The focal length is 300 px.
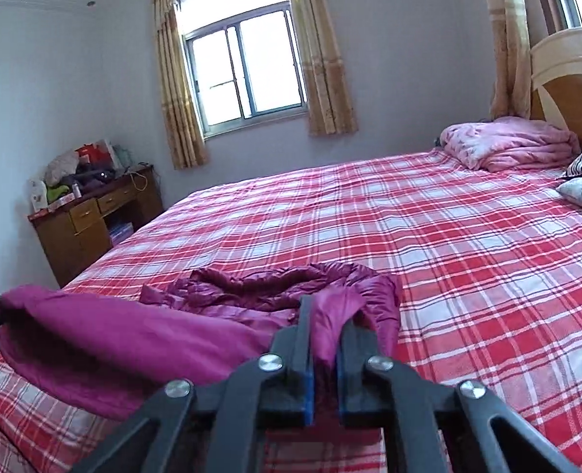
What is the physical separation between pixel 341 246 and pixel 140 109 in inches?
103.64

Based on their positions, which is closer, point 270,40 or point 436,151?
point 436,151

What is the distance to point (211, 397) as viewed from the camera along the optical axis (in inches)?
2.77

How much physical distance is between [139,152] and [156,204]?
54.8 cm

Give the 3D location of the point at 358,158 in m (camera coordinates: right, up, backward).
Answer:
(0.516, 0.604, -2.218)

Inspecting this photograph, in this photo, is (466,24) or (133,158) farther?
(133,158)

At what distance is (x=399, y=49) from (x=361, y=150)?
34.29 inches

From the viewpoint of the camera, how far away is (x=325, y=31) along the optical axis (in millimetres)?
1837

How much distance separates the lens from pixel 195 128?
233.1cm

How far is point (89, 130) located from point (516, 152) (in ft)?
10.394

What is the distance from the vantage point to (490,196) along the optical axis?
0.657 m

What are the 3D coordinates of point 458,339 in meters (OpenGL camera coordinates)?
(0.199, -0.127, -0.306)

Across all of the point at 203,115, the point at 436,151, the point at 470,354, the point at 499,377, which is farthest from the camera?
the point at 203,115

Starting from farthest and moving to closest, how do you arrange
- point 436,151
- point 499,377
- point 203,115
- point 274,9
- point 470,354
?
point 203,115
point 274,9
point 436,151
point 470,354
point 499,377

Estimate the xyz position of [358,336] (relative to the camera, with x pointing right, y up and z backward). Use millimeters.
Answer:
(23, -35, -97)

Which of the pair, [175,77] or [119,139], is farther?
[119,139]

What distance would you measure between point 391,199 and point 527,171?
545mm

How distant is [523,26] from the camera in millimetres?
794

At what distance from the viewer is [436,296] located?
15.41 inches

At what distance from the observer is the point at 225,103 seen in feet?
7.752

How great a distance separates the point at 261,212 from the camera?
3.159 ft

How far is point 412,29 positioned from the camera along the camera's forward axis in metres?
1.743

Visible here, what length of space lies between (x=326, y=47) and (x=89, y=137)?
225.8 cm
